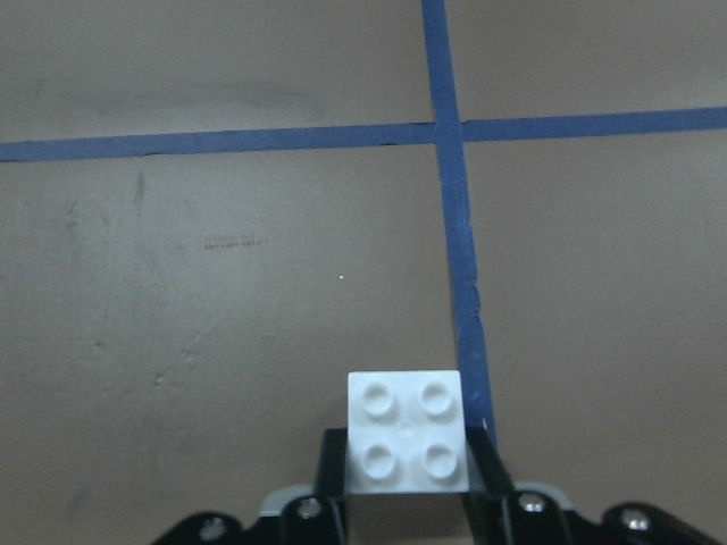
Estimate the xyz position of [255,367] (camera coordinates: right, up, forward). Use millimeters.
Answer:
(-37, -32, 176)

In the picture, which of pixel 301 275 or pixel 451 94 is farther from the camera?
pixel 451 94

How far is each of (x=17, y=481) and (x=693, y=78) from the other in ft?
0.938

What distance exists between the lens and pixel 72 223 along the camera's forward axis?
0.199 meters

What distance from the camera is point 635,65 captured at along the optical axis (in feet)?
0.710

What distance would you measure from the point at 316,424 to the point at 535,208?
10.9cm

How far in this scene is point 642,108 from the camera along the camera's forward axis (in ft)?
0.683

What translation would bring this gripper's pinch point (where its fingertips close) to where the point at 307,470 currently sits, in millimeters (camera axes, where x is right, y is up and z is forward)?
(-30, -3, 3)

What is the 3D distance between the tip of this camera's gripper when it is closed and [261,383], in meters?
0.052

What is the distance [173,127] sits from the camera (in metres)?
0.214

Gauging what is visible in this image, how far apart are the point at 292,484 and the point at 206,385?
4.3 centimetres

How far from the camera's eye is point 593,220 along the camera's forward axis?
19.1cm

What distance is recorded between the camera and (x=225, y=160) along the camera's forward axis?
207mm

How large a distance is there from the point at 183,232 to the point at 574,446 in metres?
0.152

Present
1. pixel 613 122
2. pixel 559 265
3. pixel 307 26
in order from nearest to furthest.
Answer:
pixel 559 265
pixel 613 122
pixel 307 26

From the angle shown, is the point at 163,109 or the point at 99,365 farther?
the point at 163,109

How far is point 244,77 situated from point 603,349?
0.574 feet

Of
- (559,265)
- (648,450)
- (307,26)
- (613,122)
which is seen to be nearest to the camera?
(648,450)

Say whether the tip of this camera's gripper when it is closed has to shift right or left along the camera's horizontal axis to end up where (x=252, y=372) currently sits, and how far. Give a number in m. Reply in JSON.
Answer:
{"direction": "left", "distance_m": 0.049}

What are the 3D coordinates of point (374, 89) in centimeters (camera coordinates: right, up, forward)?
(0.3, 7.5, 21.7)

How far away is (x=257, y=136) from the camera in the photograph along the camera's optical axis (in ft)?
0.692

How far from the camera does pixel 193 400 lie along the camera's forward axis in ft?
0.566

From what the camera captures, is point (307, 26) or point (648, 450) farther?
point (307, 26)

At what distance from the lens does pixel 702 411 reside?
0.164 metres

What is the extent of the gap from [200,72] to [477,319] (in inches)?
6.12

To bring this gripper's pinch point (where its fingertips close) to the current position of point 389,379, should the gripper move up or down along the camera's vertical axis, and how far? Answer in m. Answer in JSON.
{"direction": "up", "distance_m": 0.027}

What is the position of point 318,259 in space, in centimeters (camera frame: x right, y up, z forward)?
(-1.7, 0.5, 19.0)
